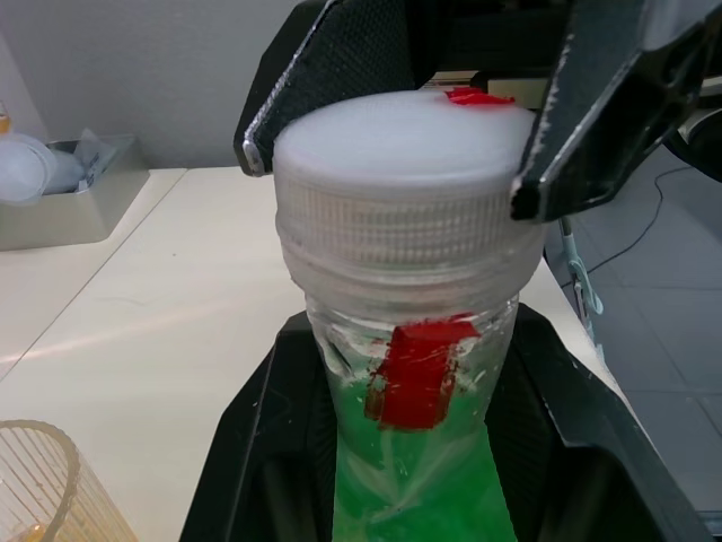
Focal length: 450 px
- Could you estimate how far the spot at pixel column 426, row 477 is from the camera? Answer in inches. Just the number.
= 2.9
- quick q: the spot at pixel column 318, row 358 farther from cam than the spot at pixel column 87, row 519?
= No
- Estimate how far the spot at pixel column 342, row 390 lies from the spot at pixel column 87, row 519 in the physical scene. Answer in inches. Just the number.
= 4.5
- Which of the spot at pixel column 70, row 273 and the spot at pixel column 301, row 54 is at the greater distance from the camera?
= spot at pixel column 70, row 273
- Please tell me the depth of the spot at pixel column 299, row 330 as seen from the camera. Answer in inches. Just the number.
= 2.8
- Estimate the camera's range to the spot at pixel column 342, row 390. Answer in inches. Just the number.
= 2.5
